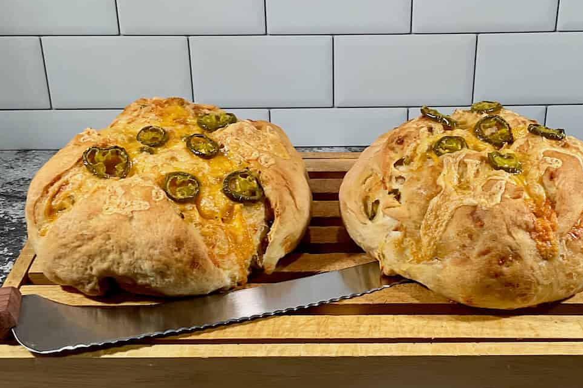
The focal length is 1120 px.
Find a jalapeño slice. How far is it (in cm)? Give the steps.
Location: (106, 161)
Endpoints: (82, 157), (129, 165)
Size in the image = sqrt((129 - 82)^2 + (165 - 157)^2) = 48 px
Actual size ≈ 3.1 cm
Depth = focal length * actual size / size in the image = 1120 * 3.1 / 48 = 72.3 cm
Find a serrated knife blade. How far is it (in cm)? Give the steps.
Location: (181, 314)
Endpoints: (15, 334), (397, 282)
Size in the image = sqrt((397 - 15)^2 + (334 - 282)^2) = 386 px
Actual size ≈ 24.0 cm
Depth = focal length * actual size / size in the image = 1120 * 24.0 / 386 = 69.6 cm
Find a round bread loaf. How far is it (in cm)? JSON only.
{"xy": [486, 207], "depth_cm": 68.9}
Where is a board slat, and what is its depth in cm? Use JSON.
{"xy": [432, 303], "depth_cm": 71.3}
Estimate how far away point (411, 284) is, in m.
0.734
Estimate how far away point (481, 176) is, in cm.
71.2
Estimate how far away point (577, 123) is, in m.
1.004
